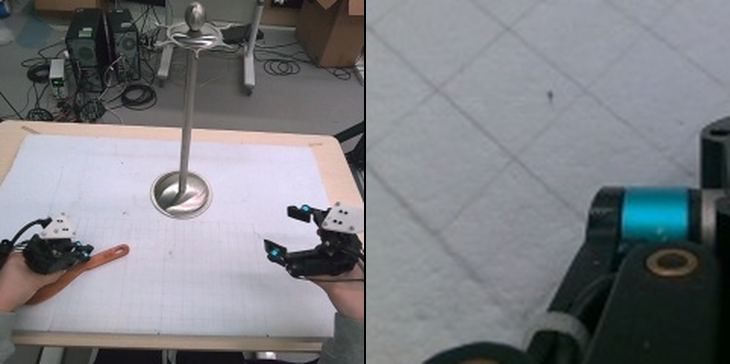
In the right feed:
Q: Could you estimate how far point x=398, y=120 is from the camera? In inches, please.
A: 5.1 inches
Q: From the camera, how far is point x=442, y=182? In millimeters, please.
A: 122 millimeters
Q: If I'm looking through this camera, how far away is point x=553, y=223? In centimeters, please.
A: 11.4 centimeters
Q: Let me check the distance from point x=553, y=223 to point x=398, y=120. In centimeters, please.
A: 3.9 centimeters
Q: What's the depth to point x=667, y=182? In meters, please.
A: 0.112 meters
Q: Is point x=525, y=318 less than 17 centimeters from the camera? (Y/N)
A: Y
